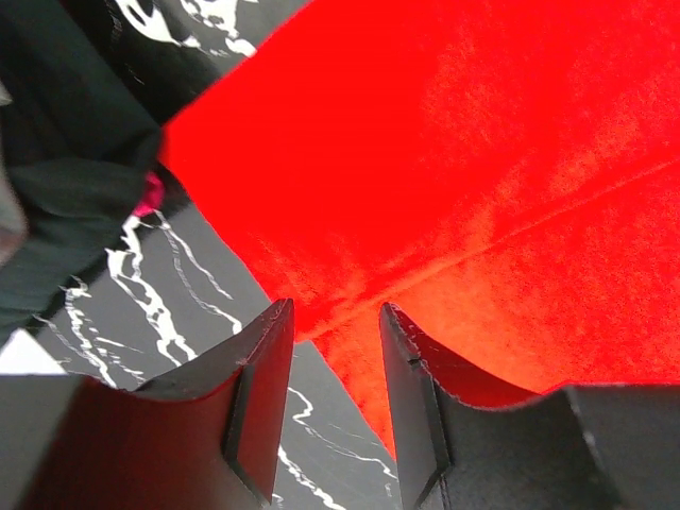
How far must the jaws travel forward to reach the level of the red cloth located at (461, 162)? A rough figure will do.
5 centimeters

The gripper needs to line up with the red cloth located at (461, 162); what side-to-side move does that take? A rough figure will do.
Right: 5 centimeters

